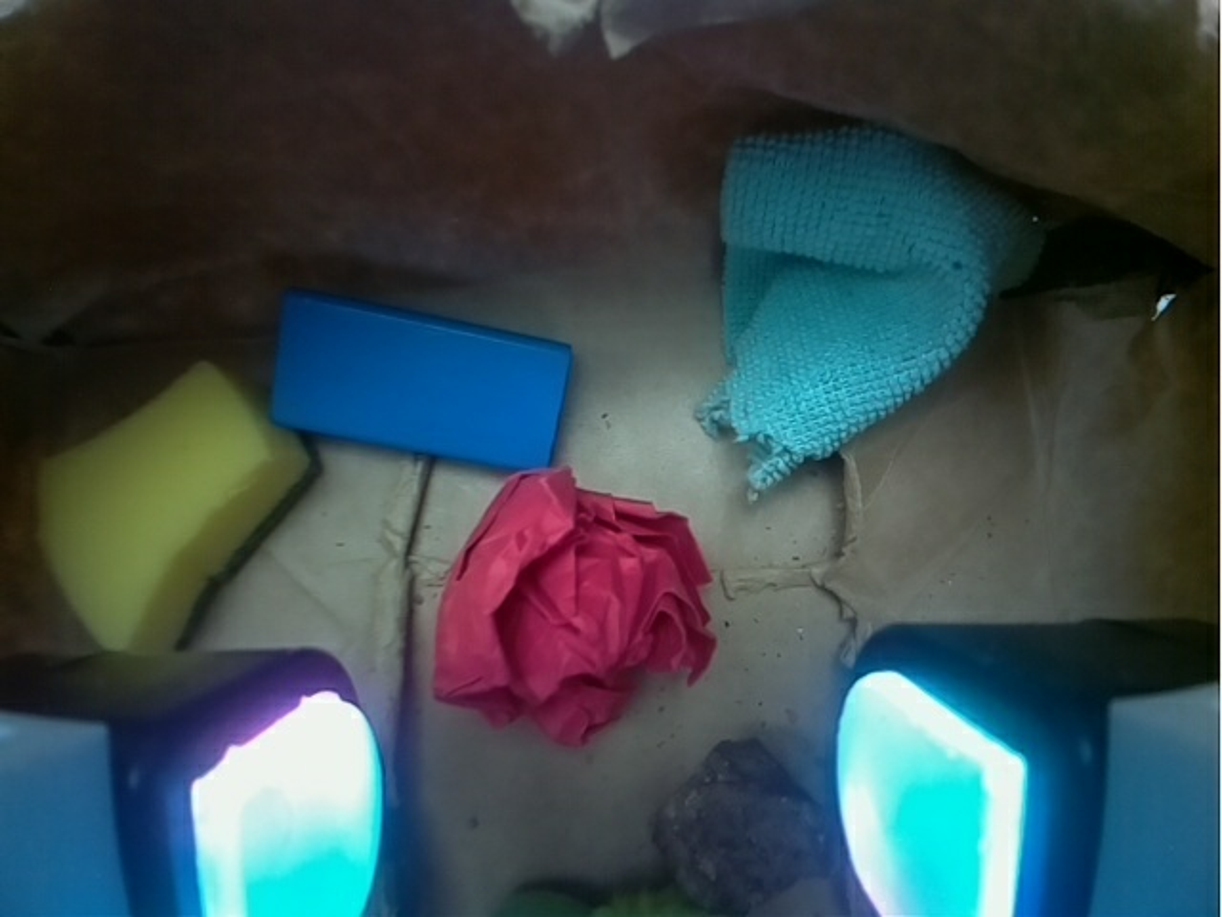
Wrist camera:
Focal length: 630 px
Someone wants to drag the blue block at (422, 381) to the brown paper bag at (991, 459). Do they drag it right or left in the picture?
right
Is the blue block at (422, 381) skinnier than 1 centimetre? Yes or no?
no
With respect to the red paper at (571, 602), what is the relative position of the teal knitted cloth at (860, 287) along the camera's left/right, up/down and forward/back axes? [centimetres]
right 5.8; up 5.8; forward 2.4
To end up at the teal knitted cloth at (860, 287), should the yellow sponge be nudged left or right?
right
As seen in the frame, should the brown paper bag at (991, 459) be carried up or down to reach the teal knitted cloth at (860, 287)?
up
